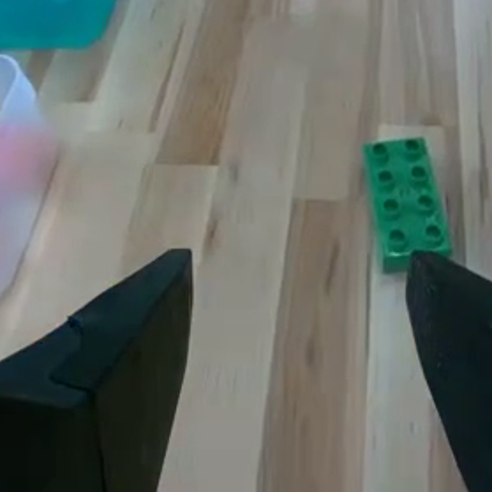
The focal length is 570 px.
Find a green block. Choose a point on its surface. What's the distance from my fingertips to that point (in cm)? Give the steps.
Where the fingertips would meet: pixel (311, 280), depth ≈ 11.0 cm
Green block: pixel (408, 201), depth ≈ 27.0 cm
Forward = object depth − fingertip depth = 27.0 − 11.0 = 16.0 cm
Right of the fingertips ≈ 6.1 cm
Down from the fingertips ≈ -0.9 cm
Total distance = √(forward² + right² + down²) = √(16.0² + 6.1² + (-0.9)²) = 17.1 cm
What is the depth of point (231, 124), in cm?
33.5
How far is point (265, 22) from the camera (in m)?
0.38
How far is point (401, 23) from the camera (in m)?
0.35
